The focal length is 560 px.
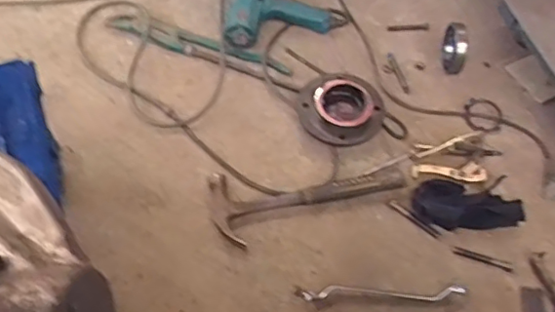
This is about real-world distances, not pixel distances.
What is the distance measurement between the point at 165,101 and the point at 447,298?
0.59 metres

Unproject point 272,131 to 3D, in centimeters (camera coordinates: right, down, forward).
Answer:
(-0.8, -4.4, 100.7)

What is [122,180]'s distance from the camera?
0.94 meters

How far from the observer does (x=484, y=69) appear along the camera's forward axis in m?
1.09

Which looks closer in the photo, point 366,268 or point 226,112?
point 366,268

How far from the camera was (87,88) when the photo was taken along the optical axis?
3.454 feet

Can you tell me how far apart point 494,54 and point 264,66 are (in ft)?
1.50

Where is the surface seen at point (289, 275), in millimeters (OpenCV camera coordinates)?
(19, 186, 880)

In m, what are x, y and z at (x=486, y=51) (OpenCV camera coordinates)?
(0.416, -0.208, 1.107)

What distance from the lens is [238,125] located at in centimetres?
102.0

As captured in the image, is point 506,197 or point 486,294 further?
point 506,197

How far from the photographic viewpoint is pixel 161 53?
108.8cm

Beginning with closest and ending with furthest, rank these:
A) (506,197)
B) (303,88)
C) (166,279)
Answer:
1. (166,279)
2. (506,197)
3. (303,88)

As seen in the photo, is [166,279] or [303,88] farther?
[303,88]

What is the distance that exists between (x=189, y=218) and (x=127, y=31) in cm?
41.8

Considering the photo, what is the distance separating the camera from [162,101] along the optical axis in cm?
102.8

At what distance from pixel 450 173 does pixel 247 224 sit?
0.36m

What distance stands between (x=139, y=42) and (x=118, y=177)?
0.961 ft

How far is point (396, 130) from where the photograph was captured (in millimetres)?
1011

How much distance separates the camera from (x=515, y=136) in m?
1.02

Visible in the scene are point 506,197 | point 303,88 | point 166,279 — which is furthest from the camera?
point 303,88

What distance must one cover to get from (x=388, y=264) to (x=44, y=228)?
61.2 centimetres

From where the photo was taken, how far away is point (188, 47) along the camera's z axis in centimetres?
108.8
